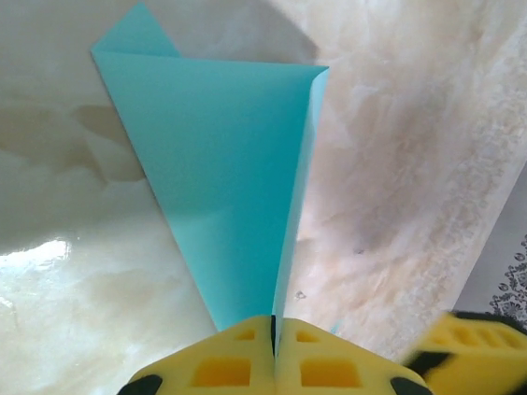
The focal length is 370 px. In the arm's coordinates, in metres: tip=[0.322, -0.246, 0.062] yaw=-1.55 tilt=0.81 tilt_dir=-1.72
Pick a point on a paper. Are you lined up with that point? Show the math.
Paper: pixel (221, 132)
Going straight down, the gripper lands at: (171, 251)
Error right in the image ≈ 0.023 m
Error up in the image ≈ 0.037 m
Image right, in the arm's axes = (cos(yaw), sin(yaw)) = (cos(-1.55), sin(-1.55)) = (0.021, -1.000)
Image up, in the arm's axes = (-sin(yaw), cos(yaw)) = (1.000, 0.021)
Move = error right × image right + error up × image up = 0.023 × (0.021, -1.000) + 0.037 × (1.000, 0.021) = (0.037, -0.022) m
Goal = tip + move = (0.322, -0.246) + (0.037, -0.022) = (0.359, -0.268) m
Distance to move = √(0.037² + (-0.022)²) = 0.043 m
Lined up (within 0.02 m)? 0.043 ≥ 0.02, so no
